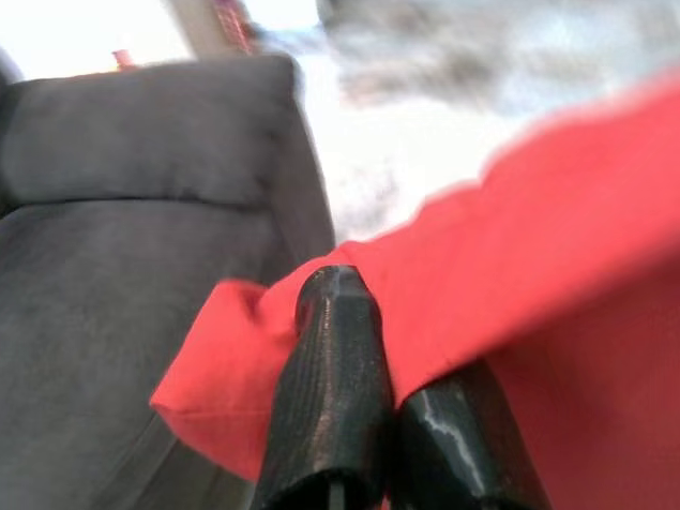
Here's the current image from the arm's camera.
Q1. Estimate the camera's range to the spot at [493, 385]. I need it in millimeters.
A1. Approximately 59 millimeters.

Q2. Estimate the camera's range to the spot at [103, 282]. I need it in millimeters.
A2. Approximately 565 millimeters.

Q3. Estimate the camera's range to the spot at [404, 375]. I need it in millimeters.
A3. Approximately 60 millimeters.

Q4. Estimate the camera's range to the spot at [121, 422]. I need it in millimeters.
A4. Approximately 484 millimeters.

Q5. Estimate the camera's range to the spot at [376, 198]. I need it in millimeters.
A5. Approximately 1208 millimeters.

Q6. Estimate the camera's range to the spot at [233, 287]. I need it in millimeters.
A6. Approximately 113 millimeters.

